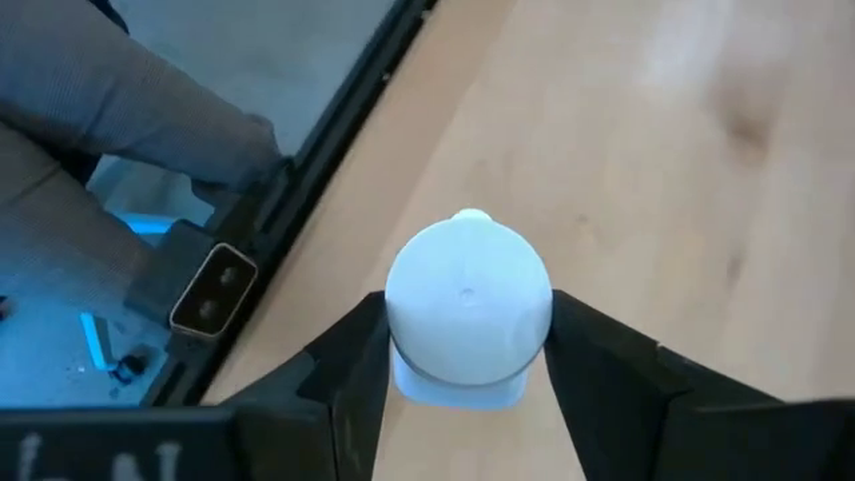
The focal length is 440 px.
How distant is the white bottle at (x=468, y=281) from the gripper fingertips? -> About 0.011 m straight-line.
